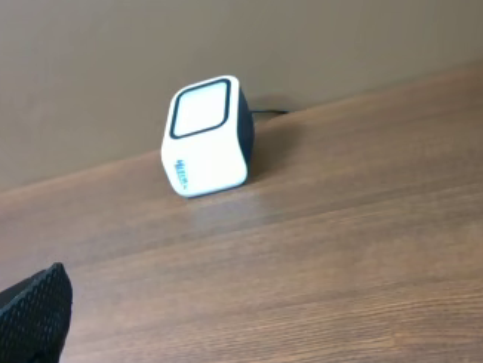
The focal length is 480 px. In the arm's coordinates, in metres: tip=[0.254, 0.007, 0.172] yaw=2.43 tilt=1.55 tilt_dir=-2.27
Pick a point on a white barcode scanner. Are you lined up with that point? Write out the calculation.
White barcode scanner: pixel (208, 137)
Going straight down, the gripper lands: below the image
Error right in the image: about -0.148 m
Error up in the image: about 0.373 m
Image right, in the arm's axes = (cos(yaw), sin(yaw)) = (cos(2.43), sin(2.43)) = (-0.757, 0.653)
Image up, in the arm's axes = (-sin(yaw), cos(yaw)) = (-0.653, -0.757)
Move = error right * image right + error up * image up = -0.148 * (-0.757, 0.653) + 0.373 * (-0.653, -0.757) = (-0.132, -0.379) m
New position = tip + move = (0.254, 0.007) + (-0.132, -0.379) = (0.122, -0.372) m
Distance to move = sqrt((-0.132)^2 + (-0.379)^2) = 0.401 m
Lined up (within 0.02 m)? 0.401 >= 0.02, so no
